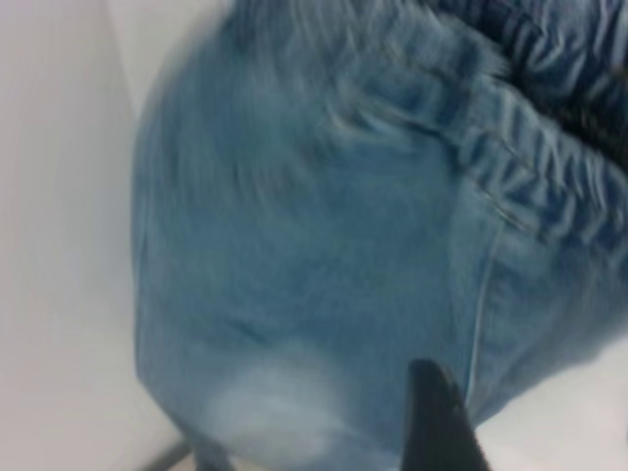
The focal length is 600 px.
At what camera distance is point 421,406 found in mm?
104

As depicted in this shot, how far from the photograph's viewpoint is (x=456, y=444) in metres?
0.092

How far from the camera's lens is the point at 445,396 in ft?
0.349
